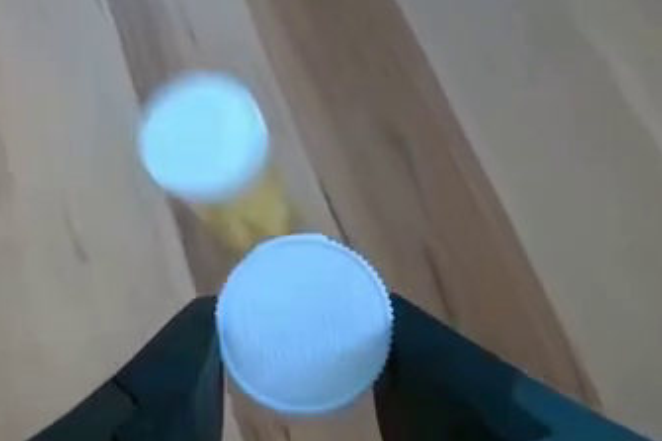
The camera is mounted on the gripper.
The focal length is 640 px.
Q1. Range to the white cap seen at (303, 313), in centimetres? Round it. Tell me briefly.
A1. The white cap seen at (303, 313) sits about 9 cm away.

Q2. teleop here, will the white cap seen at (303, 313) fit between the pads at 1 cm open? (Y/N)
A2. N

